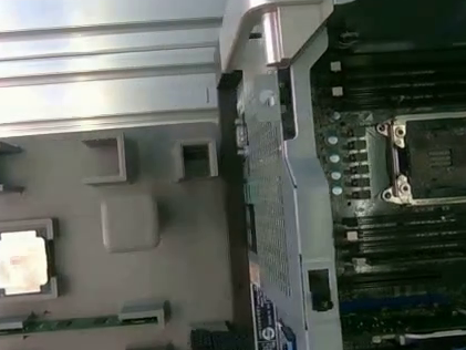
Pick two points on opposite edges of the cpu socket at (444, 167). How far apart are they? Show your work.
Physical size ≈ 7.5 cm
Opposite edges: (440, 113), (447, 203)
Size in pixels = √((447 − 440)² + (203 − 113)²) = 90 px
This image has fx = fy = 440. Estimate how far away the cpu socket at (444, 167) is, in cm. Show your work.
Distance from the camera = focal length × physical size ÷ size in pixels = 440 × 7.5 ÷ 90 = 36.7 cm
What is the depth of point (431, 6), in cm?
26.9
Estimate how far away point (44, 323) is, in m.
0.356
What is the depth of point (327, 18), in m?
0.214
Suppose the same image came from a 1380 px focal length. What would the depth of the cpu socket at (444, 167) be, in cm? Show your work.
Distance from the camera = focal length × physical size ÷ size in pixels = 1380 × 7.5 ÷ 90 = 115.0 cm
